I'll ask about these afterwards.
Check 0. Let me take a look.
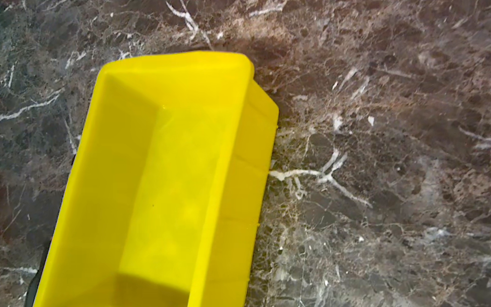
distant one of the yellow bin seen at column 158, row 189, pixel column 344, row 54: The yellow bin seen at column 158, row 189
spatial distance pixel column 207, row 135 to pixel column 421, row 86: 21.1 cm
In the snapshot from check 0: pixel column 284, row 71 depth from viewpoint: 31.8 cm
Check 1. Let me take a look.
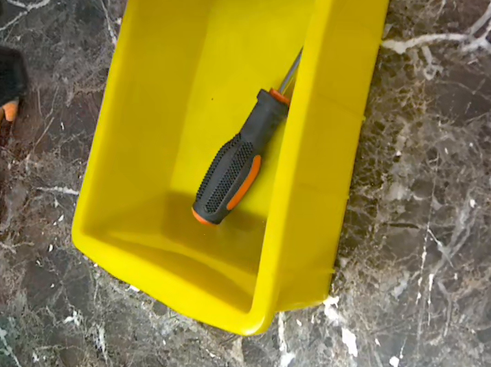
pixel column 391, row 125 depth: 26.7 cm
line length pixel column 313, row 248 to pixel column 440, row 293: 7.0 cm
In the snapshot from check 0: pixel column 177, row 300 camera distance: 31.0 cm
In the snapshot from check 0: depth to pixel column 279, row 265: 26.9 cm
